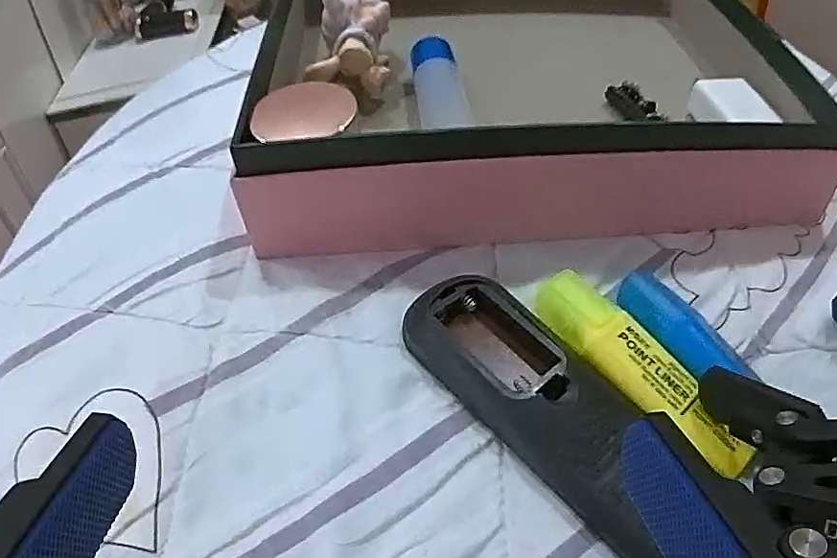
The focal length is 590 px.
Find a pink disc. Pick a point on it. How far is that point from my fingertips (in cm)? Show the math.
Where the fingertips would meet: at (372, 401), depth ≈ 13.1 cm
Pink disc: at (302, 112), depth ≈ 23.3 cm
Forward = object depth − fingertip depth = 23.3 − 13.1 = 10.2 cm
Right of the fingertips ≈ -2.8 cm
Down from the fingertips ≈ -8.9 cm
Straight-line distance = √(forward² + right² + down²) = √(10.2² + (-2.8)² + (-8.9)²) = 13.8 cm
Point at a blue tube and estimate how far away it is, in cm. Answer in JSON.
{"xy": [439, 85], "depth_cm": 28.1}
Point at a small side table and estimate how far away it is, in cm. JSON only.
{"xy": [127, 68], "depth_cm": 96.5}
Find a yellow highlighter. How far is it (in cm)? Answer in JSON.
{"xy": [638, 363], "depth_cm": 18.8}
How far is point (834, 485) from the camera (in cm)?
9.9
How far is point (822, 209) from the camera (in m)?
0.231
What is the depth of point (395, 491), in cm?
17.7
